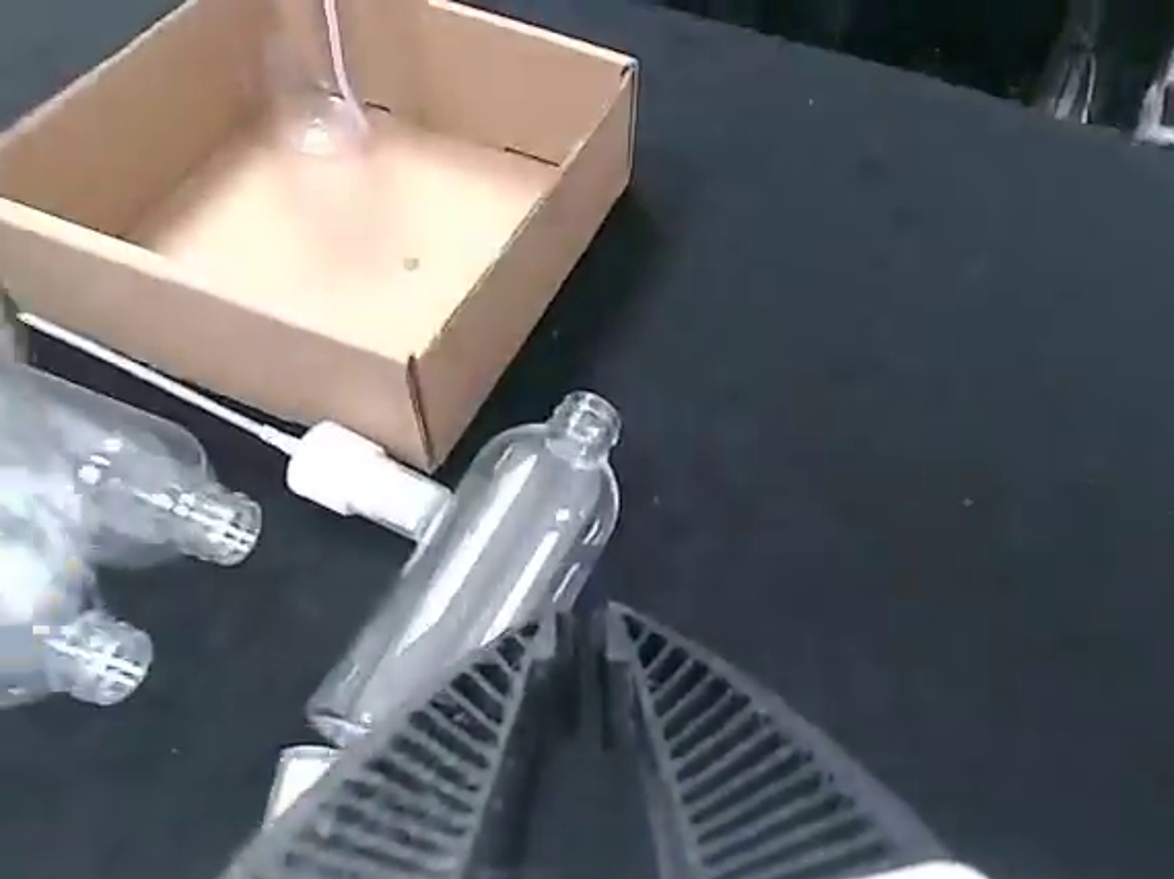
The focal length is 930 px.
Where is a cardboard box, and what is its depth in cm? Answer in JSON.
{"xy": [495, 309], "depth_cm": 24.8}
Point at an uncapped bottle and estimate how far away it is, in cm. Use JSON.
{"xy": [485, 558], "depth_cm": 21.6}
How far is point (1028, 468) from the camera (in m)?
0.274
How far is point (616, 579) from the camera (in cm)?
24.9
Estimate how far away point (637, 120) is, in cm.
34.5
